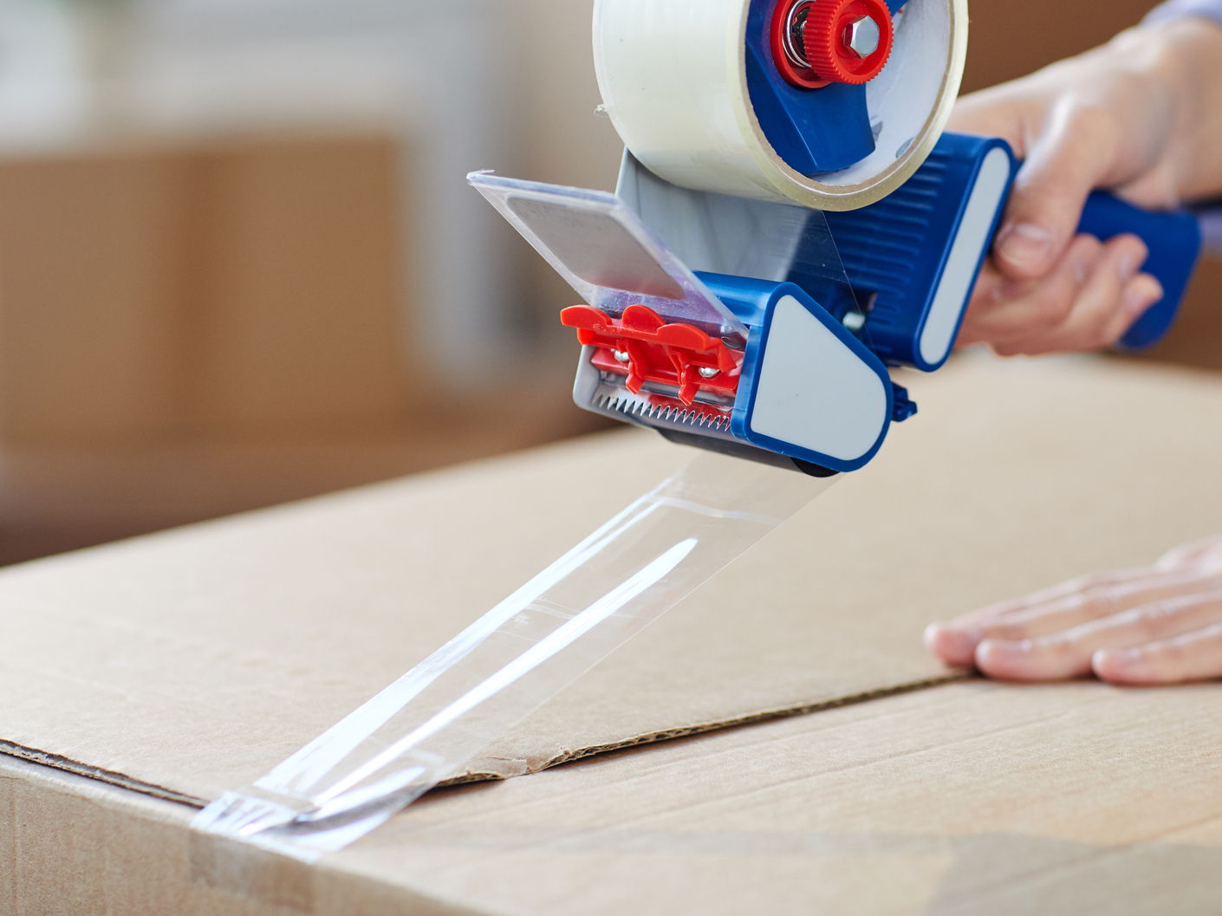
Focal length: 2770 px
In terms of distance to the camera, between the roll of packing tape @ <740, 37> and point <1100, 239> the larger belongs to point <1100, 239>.
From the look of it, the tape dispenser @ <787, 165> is 81.9 cm from the camera.
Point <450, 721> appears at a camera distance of 81.9 cm.
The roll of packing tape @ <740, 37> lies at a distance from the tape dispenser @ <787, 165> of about 4.9 cm.
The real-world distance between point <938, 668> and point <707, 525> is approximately 13.0 cm.
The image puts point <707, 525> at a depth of 86.5 cm.
